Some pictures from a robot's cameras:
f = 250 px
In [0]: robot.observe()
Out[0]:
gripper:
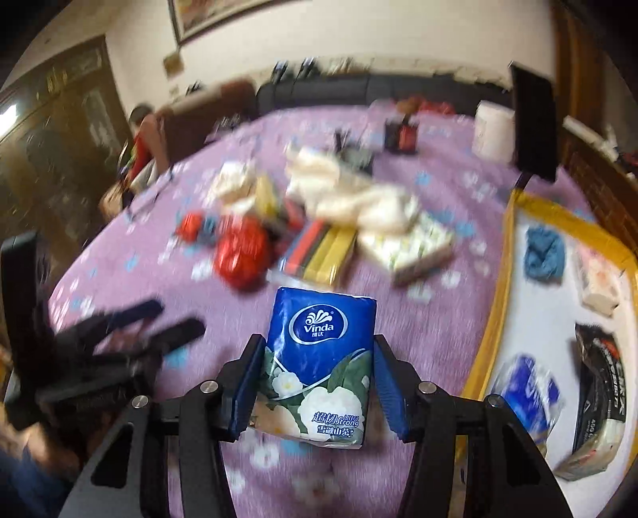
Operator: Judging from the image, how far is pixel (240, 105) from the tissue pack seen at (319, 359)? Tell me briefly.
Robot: Approximately 198.0 cm.
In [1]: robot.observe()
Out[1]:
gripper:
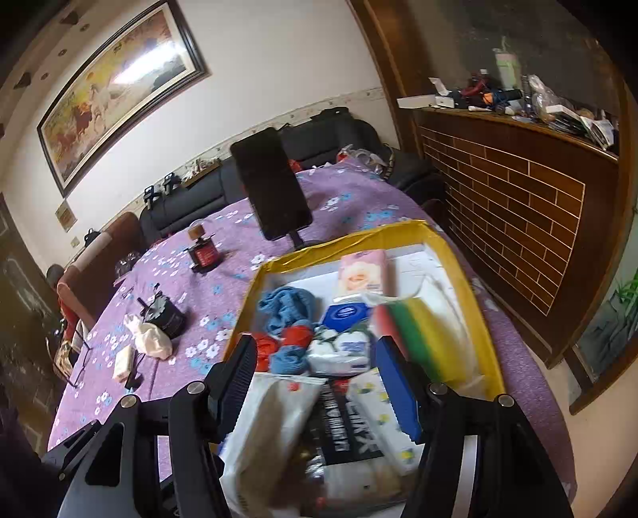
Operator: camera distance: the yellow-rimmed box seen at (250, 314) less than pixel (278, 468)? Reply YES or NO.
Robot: NO.
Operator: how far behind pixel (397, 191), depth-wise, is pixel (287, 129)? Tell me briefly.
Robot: Close to 103.8 cm.
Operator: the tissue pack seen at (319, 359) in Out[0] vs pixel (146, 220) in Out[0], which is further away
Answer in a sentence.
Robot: The more distant is pixel (146, 220) in Out[0].
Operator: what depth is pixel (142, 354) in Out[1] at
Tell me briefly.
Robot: 34.4 cm.
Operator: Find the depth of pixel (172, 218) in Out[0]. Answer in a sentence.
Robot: I'd estimate 32.3 cm.
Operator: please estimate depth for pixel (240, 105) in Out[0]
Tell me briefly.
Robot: Roughly 146.7 cm from the viewpoint.
